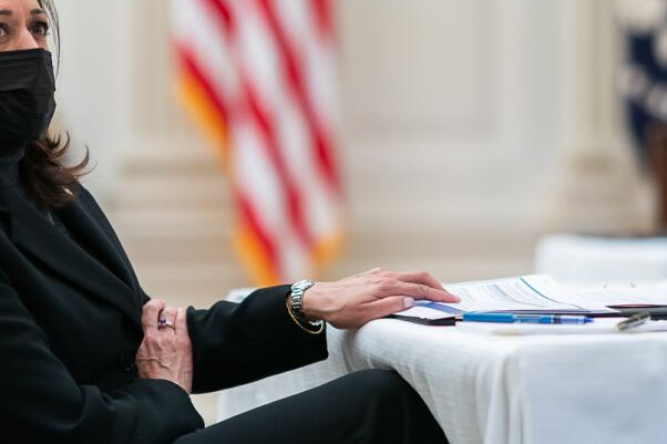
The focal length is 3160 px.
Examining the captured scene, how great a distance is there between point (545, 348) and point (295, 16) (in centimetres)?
801

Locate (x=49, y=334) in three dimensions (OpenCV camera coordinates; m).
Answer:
(-0.31, 0.12, 3.48)

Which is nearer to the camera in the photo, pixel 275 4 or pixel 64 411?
pixel 64 411

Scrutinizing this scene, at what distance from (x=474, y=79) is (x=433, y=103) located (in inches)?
7.2

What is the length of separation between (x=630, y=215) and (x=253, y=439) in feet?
27.9

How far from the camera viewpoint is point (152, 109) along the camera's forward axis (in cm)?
1118

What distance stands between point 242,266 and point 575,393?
8154mm

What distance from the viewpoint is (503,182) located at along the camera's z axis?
39.0 ft

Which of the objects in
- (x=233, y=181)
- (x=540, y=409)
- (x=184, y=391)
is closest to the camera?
(x=540, y=409)

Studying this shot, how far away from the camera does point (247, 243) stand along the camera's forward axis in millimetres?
10823

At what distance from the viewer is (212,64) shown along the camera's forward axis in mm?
10831

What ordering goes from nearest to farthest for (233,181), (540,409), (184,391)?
(540,409) → (184,391) → (233,181)

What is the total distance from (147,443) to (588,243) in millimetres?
3205

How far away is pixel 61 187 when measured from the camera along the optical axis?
12.6ft

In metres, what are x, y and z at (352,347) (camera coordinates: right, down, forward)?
(0.02, 0.15, 3.91)

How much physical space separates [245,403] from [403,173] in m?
7.00

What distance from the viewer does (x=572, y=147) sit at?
38.4 feet

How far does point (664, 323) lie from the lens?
11.1ft

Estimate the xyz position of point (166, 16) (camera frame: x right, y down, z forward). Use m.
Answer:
(-0.59, -0.72, 11.11)

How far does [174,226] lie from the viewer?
11.2 m

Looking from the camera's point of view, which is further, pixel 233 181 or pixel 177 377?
pixel 233 181

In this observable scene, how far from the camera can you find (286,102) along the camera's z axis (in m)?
11.0

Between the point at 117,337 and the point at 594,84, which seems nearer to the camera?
the point at 117,337
